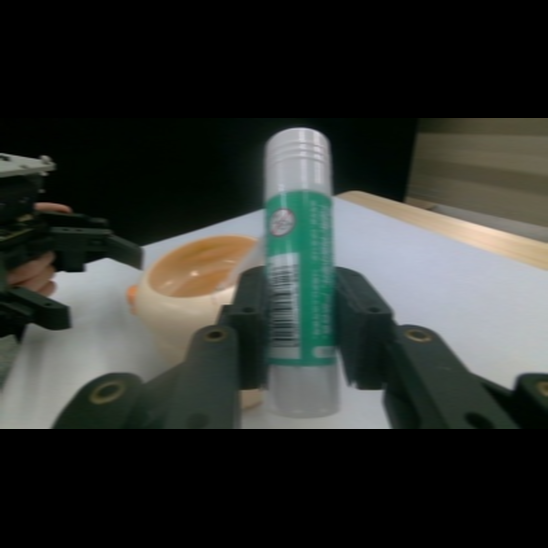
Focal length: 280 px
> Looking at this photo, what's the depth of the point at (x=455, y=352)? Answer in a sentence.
The point at (x=455, y=352) lies at roughly 21.6 centimeters from the camera.
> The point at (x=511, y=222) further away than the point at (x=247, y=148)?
yes
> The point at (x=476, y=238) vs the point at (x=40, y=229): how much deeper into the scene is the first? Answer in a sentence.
The additional distance from the camera to the point at (x=476, y=238), beyond the point at (x=40, y=229), is 14.2 centimeters.
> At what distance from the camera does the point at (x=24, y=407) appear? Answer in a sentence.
The point at (x=24, y=407) sits 22.9 centimeters from the camera.
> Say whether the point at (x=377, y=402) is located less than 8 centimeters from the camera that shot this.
no
